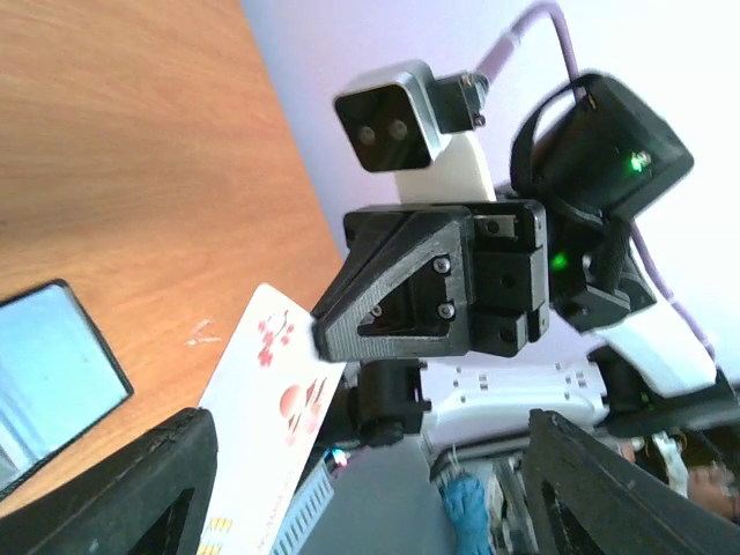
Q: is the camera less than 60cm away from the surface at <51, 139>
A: Yes
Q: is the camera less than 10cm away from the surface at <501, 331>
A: No
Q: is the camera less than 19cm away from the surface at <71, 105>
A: No
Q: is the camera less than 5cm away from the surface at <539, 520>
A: No
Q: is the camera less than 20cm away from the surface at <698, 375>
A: No
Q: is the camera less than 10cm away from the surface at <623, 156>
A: No
